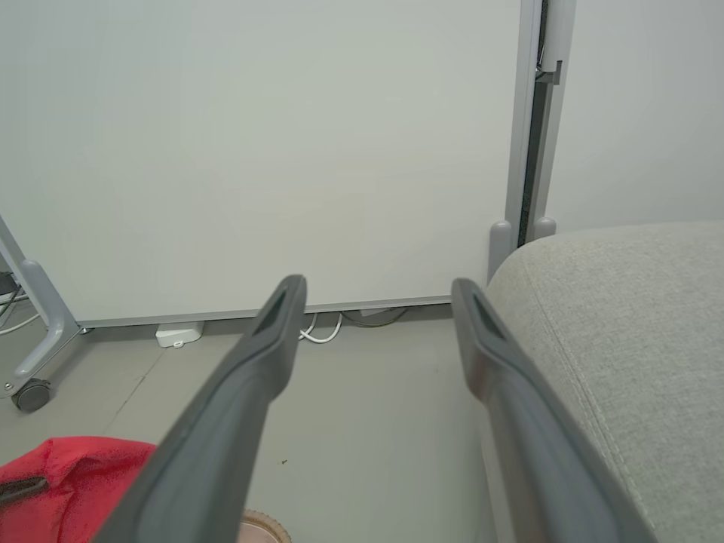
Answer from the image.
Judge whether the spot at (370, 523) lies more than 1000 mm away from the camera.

No

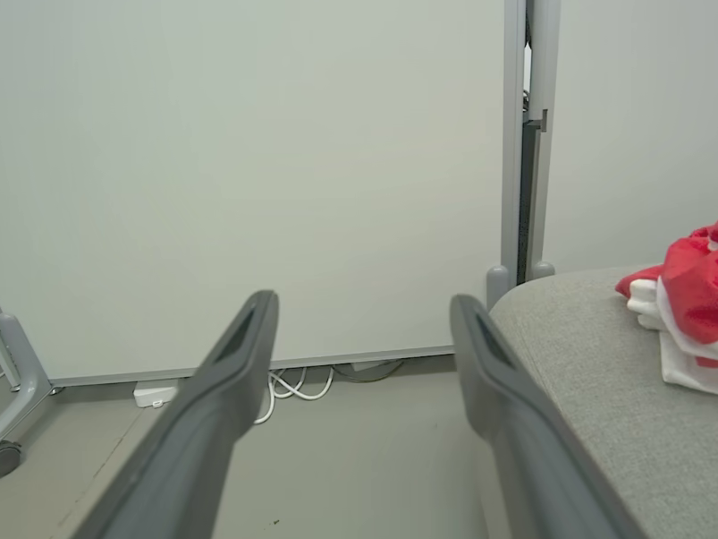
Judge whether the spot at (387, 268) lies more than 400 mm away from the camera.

Yes

